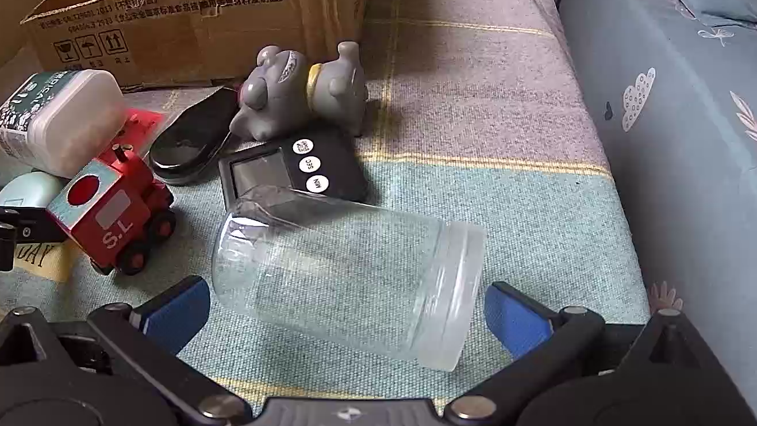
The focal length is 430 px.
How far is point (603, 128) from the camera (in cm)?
73.6
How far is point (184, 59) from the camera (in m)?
0.262
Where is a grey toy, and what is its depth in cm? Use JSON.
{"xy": [284, 91], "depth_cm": 21.7}
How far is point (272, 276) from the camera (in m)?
0.131
